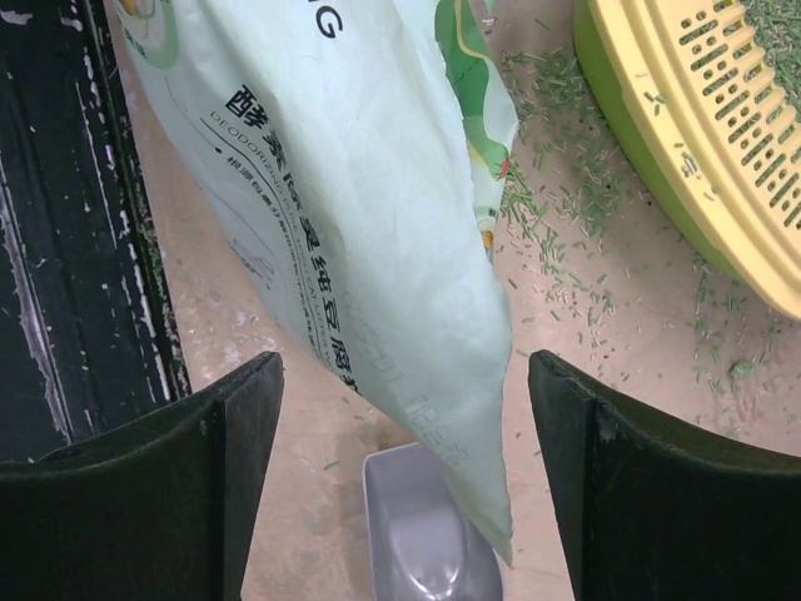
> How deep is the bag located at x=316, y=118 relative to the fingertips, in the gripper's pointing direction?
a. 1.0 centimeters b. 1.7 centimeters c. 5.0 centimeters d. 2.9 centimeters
d
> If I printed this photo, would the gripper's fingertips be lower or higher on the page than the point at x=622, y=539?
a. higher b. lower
a
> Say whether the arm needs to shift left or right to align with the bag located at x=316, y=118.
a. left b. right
a
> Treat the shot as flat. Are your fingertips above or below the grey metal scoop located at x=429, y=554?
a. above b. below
a
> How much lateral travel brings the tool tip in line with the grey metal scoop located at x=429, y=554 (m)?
0.016 meters right.
